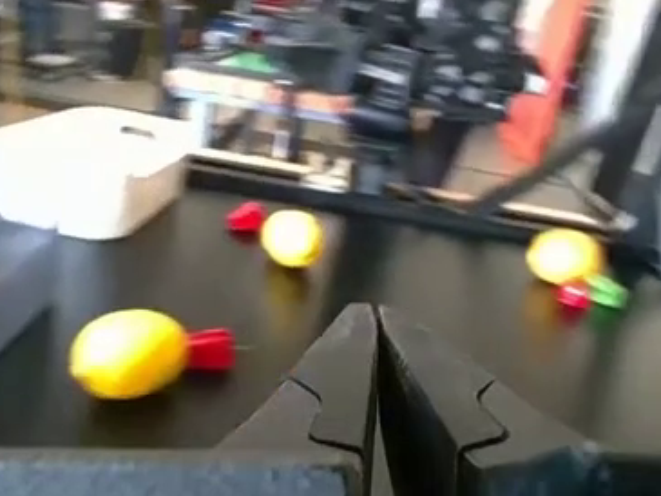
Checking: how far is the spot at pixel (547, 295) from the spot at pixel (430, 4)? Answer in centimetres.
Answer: Roughly 33.3 centimetres in a straight line.
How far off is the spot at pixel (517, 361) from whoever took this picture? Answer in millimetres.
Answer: Around 463 millimetres.
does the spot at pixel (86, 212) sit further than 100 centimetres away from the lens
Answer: nope
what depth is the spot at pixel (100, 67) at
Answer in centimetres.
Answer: Approximately 452.0 centimetres.
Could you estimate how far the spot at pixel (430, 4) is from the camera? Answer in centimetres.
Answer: Maybe 62.8 centimetres.
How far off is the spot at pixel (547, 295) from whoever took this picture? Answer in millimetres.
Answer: The spot at pixel (547, 295) sits about 590 millimetres away.
